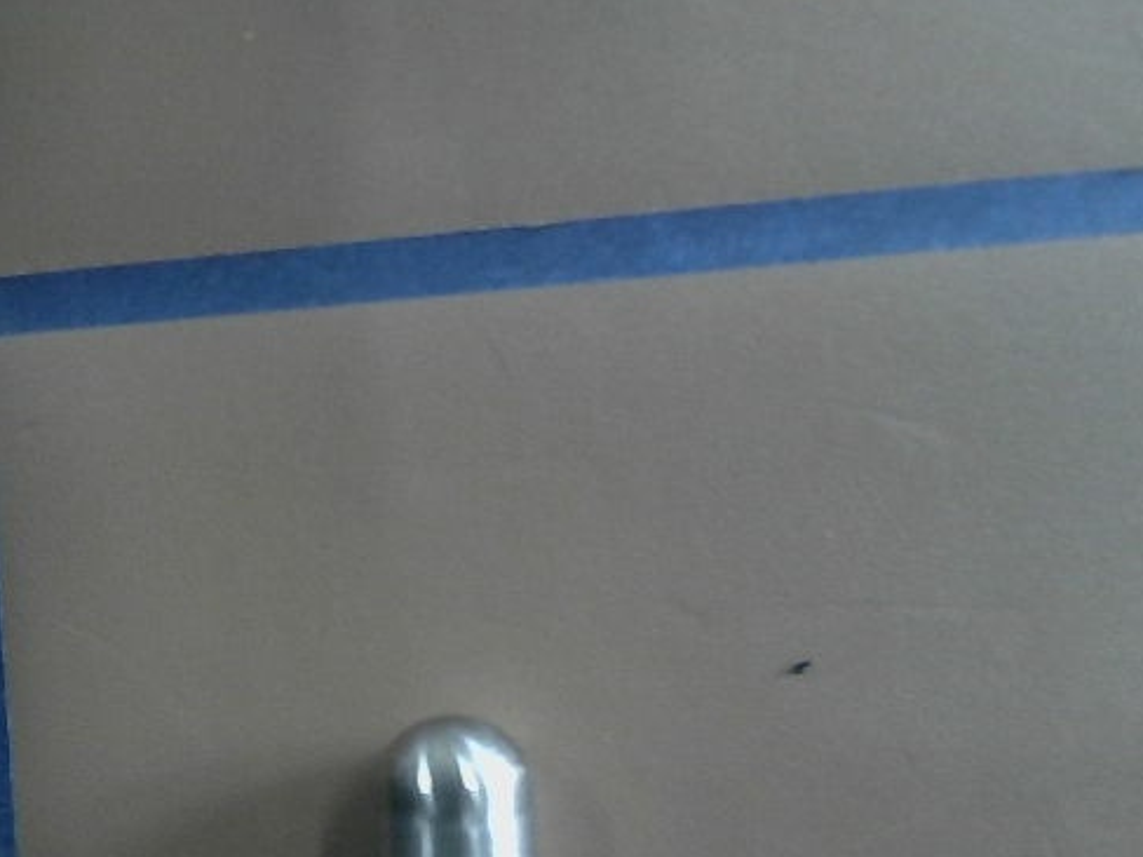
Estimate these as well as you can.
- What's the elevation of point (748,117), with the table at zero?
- It's 0.0 cm up.
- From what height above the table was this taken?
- It's 17.7 cm up.
